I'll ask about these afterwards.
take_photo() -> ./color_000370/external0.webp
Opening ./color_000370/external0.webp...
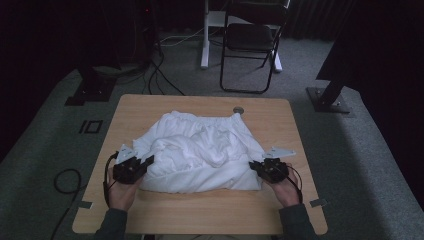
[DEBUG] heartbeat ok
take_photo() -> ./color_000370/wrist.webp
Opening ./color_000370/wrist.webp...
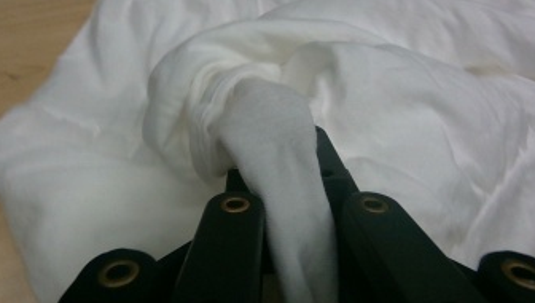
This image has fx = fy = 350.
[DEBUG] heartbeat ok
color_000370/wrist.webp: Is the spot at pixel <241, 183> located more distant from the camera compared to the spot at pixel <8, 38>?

no

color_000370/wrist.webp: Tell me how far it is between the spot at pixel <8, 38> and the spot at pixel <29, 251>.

207 mm

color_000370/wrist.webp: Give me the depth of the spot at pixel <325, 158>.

97 mm

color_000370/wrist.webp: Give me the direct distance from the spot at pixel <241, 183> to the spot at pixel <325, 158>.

24 mm

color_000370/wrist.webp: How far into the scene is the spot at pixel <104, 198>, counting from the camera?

171 mm

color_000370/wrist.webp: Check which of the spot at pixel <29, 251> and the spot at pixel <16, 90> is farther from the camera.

the spot at pixel <16, 90>

